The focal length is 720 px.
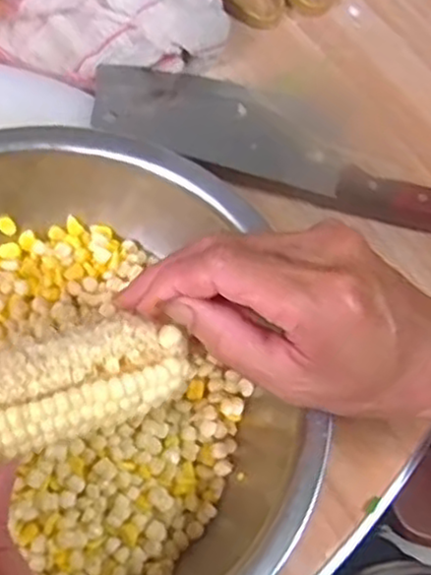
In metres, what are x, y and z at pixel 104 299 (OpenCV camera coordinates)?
(-0.064, 0.007, 0.410)

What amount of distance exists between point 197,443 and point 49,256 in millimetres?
141

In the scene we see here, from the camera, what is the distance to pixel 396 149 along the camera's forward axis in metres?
0.541

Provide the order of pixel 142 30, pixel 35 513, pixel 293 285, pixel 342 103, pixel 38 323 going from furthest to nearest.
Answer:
pixel 342 103
pixel 142 30
pixel 38 323
pixel 35 513
pixel 293 285

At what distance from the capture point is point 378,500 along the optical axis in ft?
1.442

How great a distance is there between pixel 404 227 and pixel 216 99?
0.160m

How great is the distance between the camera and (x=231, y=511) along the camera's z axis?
38.6 cm

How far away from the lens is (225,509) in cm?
38.4

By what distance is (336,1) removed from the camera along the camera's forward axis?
0.594m

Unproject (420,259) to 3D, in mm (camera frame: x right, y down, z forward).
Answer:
(141, -19, 512)

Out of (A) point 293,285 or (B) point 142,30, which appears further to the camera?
(B) point 142,30

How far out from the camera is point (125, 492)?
0.371 metres

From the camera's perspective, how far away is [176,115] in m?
0.507

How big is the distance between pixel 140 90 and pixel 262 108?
0.088 metres

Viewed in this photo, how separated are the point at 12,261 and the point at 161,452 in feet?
0.478

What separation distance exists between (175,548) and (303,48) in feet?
1.279

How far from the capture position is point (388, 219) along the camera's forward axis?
0.514m

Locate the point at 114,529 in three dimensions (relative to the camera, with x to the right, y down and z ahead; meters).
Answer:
(-0.053, 0.127, 0.366)

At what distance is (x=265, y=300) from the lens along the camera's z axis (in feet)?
0.914

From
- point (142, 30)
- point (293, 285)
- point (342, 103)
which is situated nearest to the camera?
point (293, 285)

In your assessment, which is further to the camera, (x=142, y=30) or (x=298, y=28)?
(x=298, y=28)

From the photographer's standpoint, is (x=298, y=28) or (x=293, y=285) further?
(x=298, y=28)

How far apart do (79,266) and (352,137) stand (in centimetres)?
23.2
